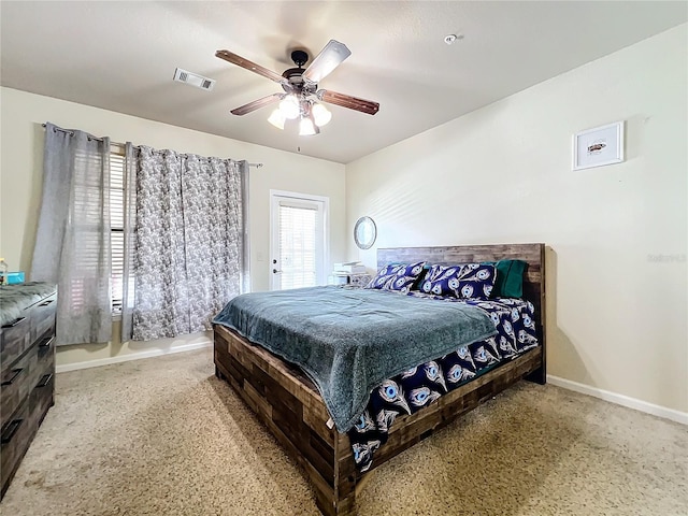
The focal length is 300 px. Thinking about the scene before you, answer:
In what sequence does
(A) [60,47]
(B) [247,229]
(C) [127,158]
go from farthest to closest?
(B) [247,229]
(C) [127,158]
(A) [60,47]

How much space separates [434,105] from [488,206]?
1.19 metres

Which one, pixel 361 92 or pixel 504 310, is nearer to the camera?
pixel 504 310

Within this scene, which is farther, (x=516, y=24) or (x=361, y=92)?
(x=361, y=92)

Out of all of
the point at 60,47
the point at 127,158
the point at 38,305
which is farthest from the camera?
the point at 127,158

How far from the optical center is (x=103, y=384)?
264 centimetres

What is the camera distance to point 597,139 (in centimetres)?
237

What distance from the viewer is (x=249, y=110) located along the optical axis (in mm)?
2359

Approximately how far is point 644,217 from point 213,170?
4162 millimetres

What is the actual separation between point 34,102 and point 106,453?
10.6 ft

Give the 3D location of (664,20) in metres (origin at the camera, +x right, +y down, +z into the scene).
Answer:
(2.13, -1.57, 1.97)

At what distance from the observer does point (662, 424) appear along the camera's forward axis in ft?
6.51

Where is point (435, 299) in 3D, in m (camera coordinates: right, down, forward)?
(0.80, 0.36, 2.58)

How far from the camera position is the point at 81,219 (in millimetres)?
2949

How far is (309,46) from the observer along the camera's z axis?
2.17 metres

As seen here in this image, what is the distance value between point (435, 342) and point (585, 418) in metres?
1.36

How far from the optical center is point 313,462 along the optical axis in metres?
1.38

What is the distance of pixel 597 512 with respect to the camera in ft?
4.27

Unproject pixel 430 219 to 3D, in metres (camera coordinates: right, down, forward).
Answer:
(1.06, -0.47, 3.65)

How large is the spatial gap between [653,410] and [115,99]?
17.1ft

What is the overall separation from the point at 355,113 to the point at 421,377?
277 cm

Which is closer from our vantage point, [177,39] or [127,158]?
[177,39]

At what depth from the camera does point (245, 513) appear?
1.30 meters
